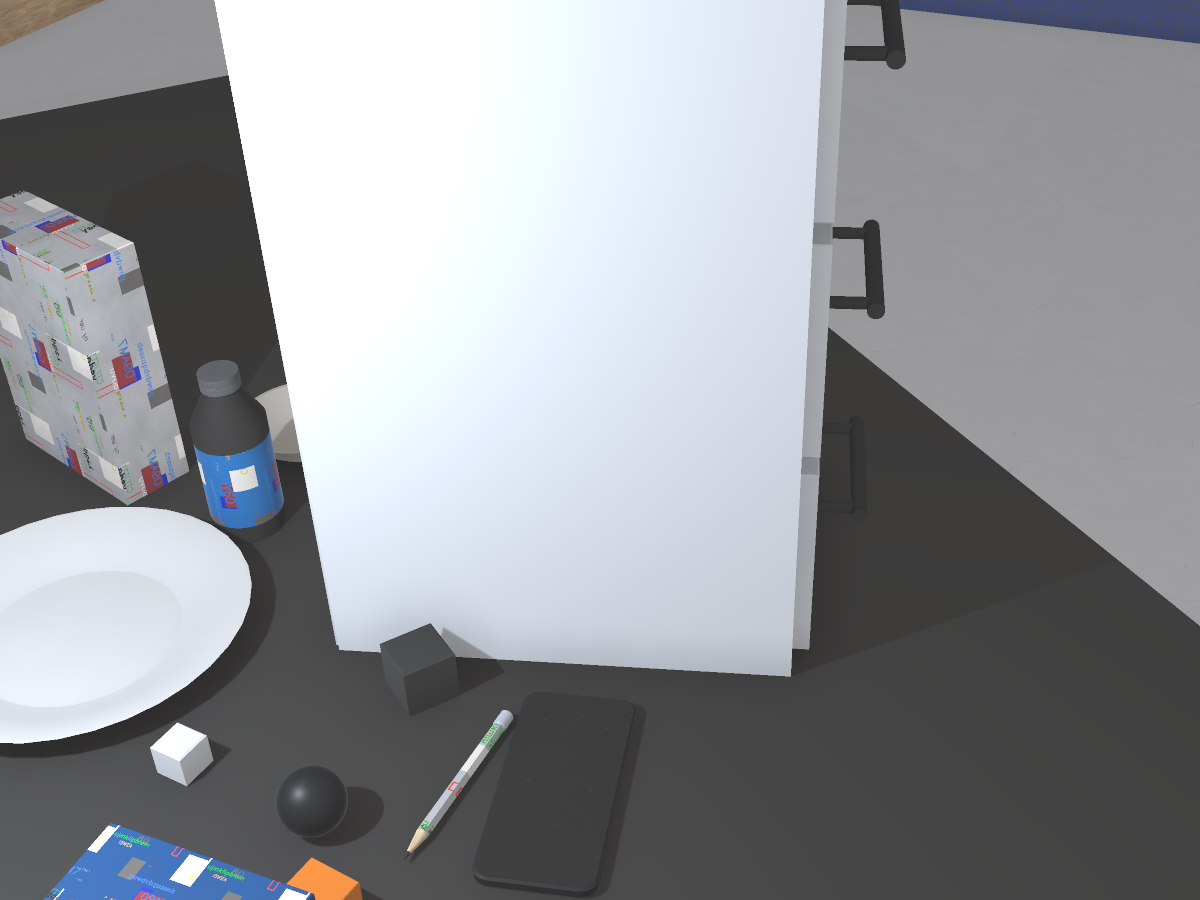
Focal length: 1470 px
point-to-point distance the block at (182, 754)–the box at (84, 350): 338mm
Euclidean distance the bottle at (236, 456) to the pencil at (460, 780): 319mm
the box at (84, 350) depth from viewpoint: 1091mm
point (4, 233) depth: 1109mm
